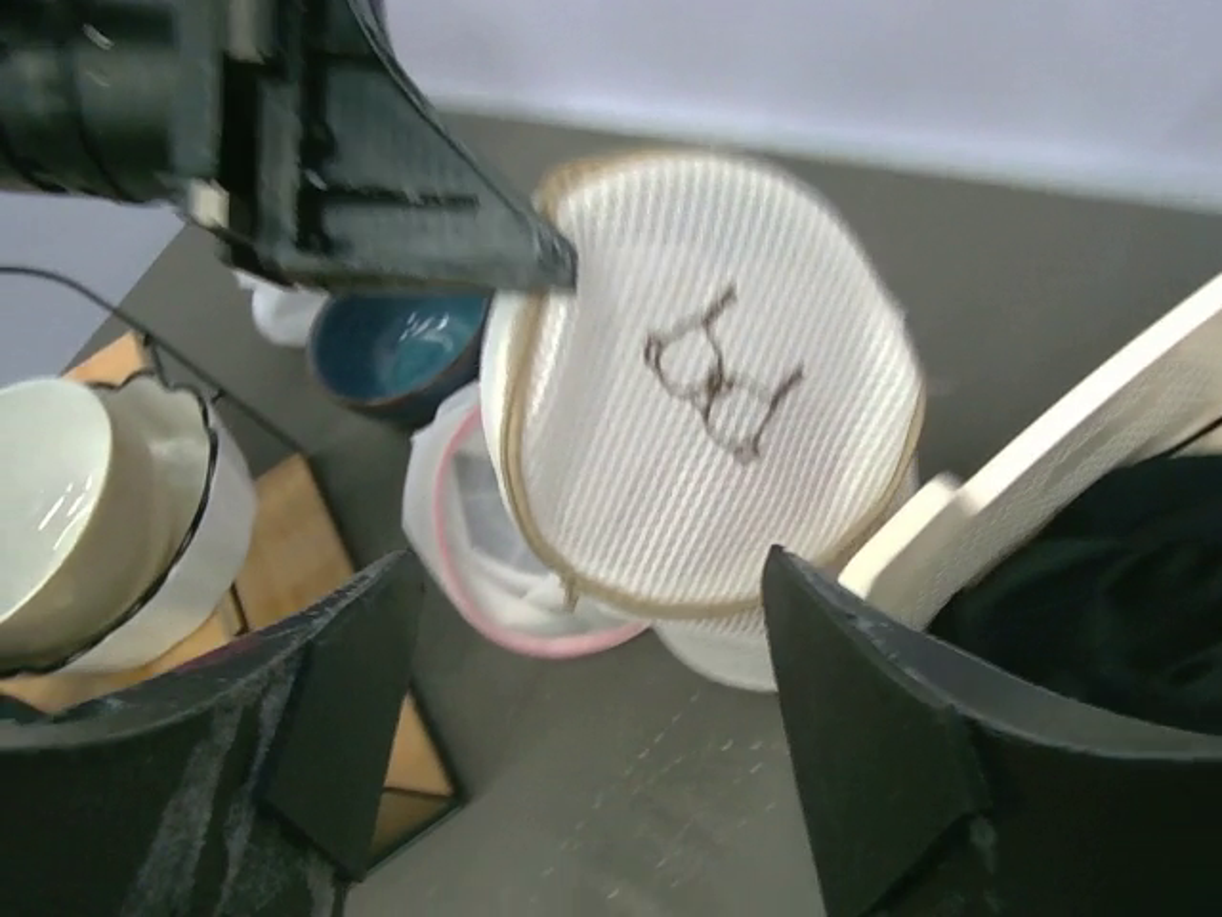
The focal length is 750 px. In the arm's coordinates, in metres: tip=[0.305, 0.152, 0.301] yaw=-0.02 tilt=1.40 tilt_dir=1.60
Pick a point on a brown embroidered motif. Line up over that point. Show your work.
Brown embroidered motif: at (736, 409)
Spot straight below the gripper: (746, 770)
Error right in the image ≈ 0.026 m
Error up in the image ≈ 0.089 m
Image right, in the arm's axes = (cos(yaw), sin(yaw)) = (cos(-0.02), sin(-0.02)) = (1.000, -0.020)
Image up, in the arm's axes = (-sin(yaw), cos(yaw)) = (0.020, 1.000)
Move = error right × image right + error up × image up = 0.026 × (1.000, -0.020) + 0.089 × (0.020, 1.000) = (0.028, 0.088) m
New position = tip + move = (0.305, 0.152) + (0.028, 0.088) = (0.333, 0.240) m
Length of the move = √(0.028² + 0.088²) = 0.092 m
Already lined up (within 0.02 m)? 0.092 ≥ 0.02, so no
